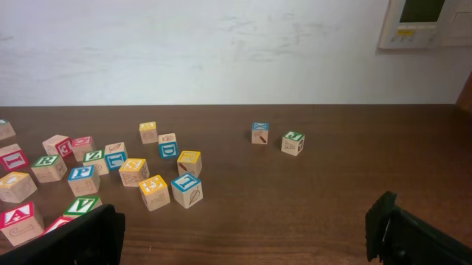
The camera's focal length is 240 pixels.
### If the photo were flipped vertically, which side would the yellow-faced cube at (133, 169) be on, left or right?
left

### If you read the photo like a line of Hebrew text, does the yellow-faced cube at (133, 169) come after or before the middle?
after

